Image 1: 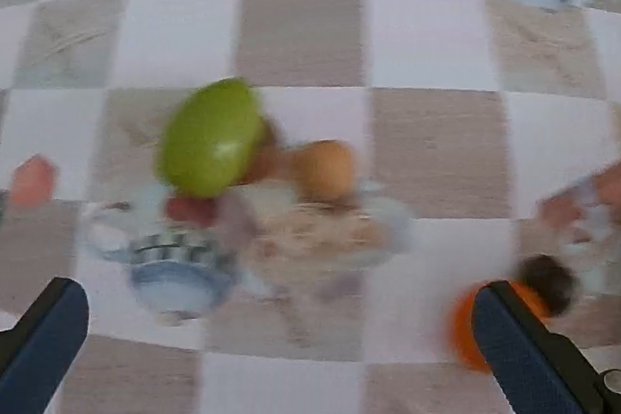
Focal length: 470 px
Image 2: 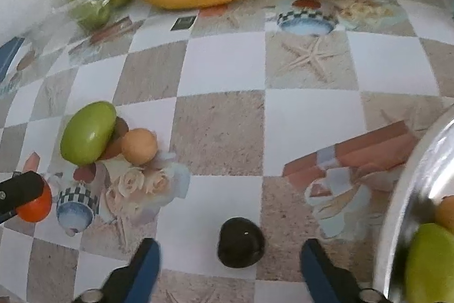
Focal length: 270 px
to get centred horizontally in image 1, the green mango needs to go right.
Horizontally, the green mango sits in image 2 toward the left.
